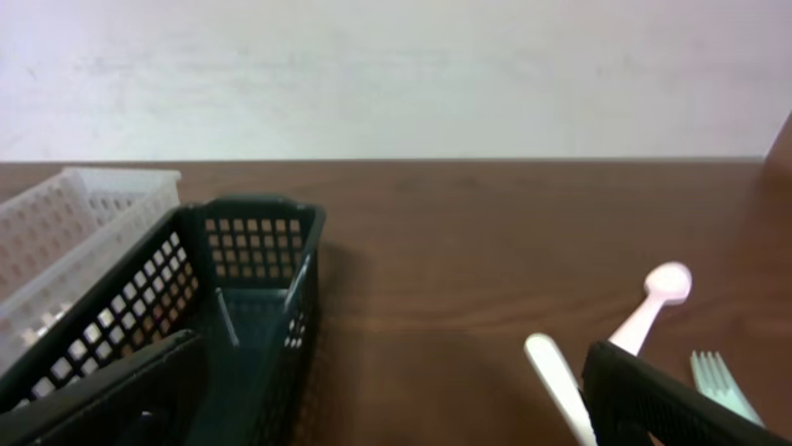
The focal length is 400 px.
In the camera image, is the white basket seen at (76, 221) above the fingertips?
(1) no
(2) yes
(2) yes

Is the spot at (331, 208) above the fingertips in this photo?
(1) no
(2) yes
(2) yes

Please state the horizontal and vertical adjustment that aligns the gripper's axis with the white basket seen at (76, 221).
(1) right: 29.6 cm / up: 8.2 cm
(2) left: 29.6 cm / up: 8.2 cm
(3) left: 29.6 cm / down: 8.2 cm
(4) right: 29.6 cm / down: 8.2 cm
(3) left: 29.6 cm / down: 8.2 cm

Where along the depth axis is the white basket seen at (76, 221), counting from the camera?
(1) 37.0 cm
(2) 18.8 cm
(1) 37.0 cm

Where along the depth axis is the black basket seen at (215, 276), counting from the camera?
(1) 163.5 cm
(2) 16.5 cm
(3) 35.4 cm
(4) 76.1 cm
(3) 35.4 cm

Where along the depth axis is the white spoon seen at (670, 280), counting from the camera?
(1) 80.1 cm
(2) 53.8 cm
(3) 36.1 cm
(3) 36.1 cm

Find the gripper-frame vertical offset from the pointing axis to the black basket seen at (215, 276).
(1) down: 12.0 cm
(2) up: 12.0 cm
(1) down: 12.0 cm

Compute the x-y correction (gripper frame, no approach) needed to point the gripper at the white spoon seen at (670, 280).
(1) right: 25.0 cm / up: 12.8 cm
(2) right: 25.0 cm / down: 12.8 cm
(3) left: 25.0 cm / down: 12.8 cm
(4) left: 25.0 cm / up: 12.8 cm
(2) right: 25.0 cm / down: 12.8 cm

